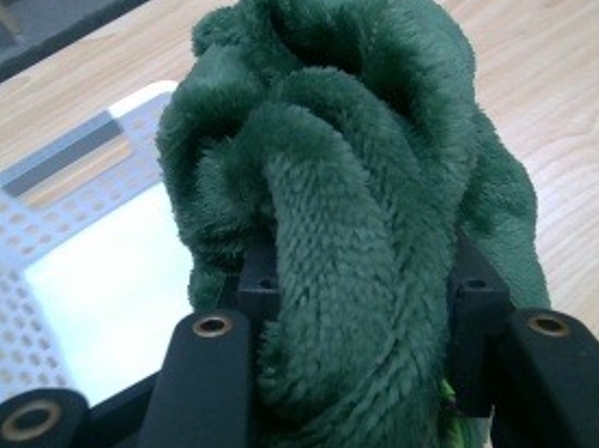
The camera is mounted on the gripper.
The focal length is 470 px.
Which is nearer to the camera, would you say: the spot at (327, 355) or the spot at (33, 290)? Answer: The spot at (327, 355) is closest.
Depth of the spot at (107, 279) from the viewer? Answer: Maybe 33.0 centimetres.
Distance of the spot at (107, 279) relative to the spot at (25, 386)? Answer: Just about 9.0 centimetres.
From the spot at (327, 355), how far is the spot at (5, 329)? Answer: Straight line: 27.8 centimetres.
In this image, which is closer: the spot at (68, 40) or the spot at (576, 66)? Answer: The spot at (576, 66) is in front.
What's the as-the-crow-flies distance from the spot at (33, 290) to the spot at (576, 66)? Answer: Roughly 43.7 centimetres in a straight line.
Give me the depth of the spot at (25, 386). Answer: Estimated at 25.6 centimetres.
